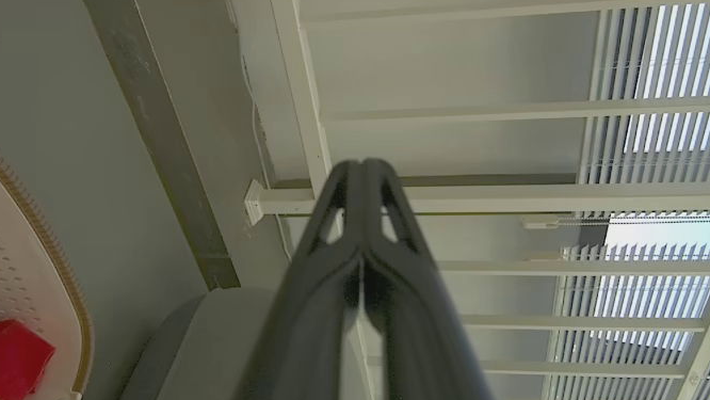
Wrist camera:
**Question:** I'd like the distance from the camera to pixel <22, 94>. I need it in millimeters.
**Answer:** roughly 575 millimeters

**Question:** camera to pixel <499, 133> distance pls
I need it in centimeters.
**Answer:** roughly 115.2 centimeters

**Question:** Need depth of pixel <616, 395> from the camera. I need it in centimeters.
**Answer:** roughly 142.9 centimeters

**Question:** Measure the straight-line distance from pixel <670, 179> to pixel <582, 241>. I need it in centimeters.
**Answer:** roughly 22.1 centimeters

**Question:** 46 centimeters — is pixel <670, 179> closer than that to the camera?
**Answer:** nope

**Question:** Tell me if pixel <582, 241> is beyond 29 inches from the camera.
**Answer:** yep

